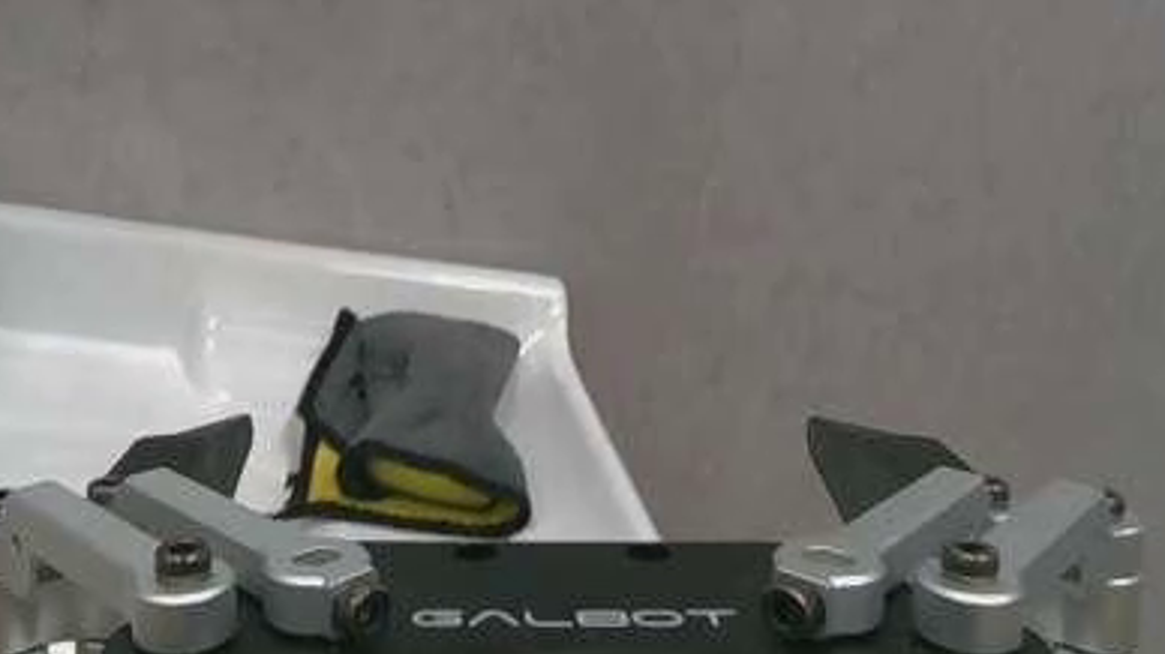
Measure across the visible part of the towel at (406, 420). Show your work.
True size ≈ 10.9 cm
Opposite edges: (298, 408), (507, 432)
Size in pixels = sqrt((507 - 298)^2 + (432 - 408)^2) = 210 px
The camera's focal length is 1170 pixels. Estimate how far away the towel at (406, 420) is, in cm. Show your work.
Distance from the camera = focal length * true size / size in pixels = 1170 * 10.9 / 210 = 60.7 cm
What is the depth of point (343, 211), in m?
0.695
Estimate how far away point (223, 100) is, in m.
0.665
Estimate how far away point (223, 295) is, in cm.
66.7
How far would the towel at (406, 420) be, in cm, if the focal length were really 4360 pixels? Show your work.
Distance from the camera = focal length * true size / size in pixels = 4360 * 10.9 / 210 = 226.3 cm
